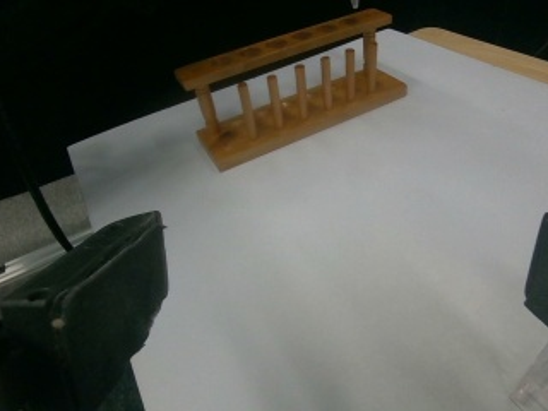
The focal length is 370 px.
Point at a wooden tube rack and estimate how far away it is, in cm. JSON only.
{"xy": [240, 137], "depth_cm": 38.7}
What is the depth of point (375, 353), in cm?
22.5
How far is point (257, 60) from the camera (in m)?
0.36
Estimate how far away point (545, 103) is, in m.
0.40
